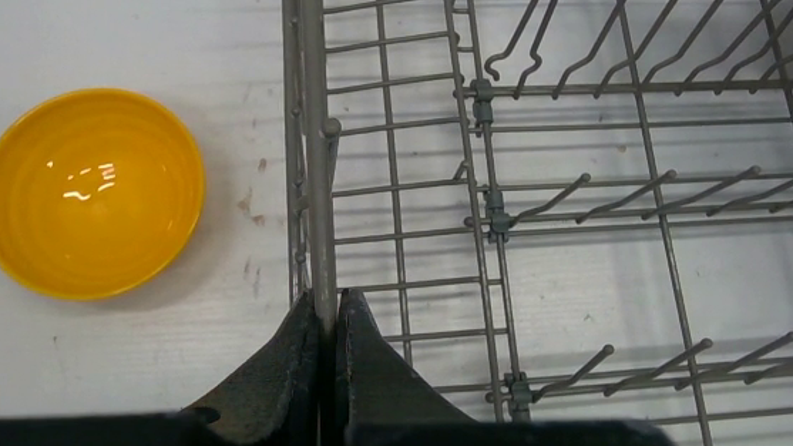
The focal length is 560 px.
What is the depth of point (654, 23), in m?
0.392
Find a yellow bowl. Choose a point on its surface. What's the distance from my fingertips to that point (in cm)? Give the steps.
Where the fingertips would meet: at (338, 298), depth ≈ 14.8 cm
Yellow bowl: at (91, 193), depth ≈ 34.9 cm
Ahead = object depth - fingertip depth = 34.9 - 14.8 = 20.1 cm
Right of the fingertips ≈ -16.7 cm
Down from the fingertips ≈ -3.3 cm
Straight-line distance = √(ahead² + right² + down²) = √(20.1² + (-16.7)² + (-3.3)²) = 26.3 cm
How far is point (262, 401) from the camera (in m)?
0.079
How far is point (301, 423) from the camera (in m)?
0.068
